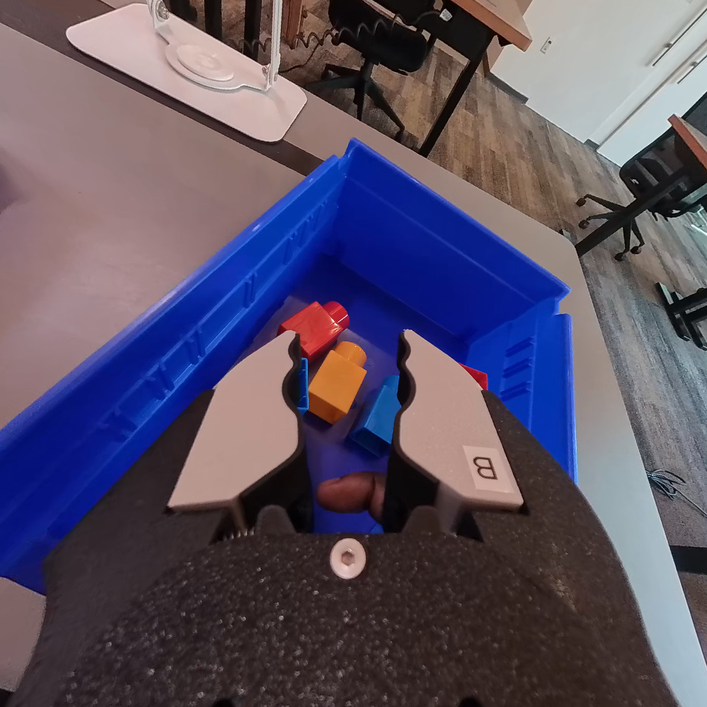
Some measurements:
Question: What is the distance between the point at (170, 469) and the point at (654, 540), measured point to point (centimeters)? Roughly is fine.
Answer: ~44cm

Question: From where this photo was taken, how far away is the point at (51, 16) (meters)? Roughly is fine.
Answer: ~0.31m

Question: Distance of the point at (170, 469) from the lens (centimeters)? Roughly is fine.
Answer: ~7cm

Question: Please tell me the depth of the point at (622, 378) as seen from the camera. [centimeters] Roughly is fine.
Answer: ~168cm

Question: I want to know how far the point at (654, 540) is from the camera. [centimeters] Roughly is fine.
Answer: ~29cm

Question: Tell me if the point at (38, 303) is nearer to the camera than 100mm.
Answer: no

